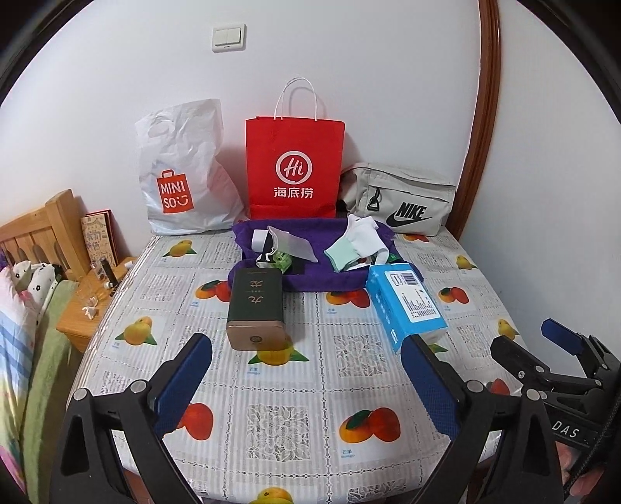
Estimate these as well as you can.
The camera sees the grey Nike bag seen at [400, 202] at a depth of 580mm.
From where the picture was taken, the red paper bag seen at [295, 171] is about 535mm away.
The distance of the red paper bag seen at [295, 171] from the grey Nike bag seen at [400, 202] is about 284mm.
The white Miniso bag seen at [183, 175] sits 429mm from the camera.
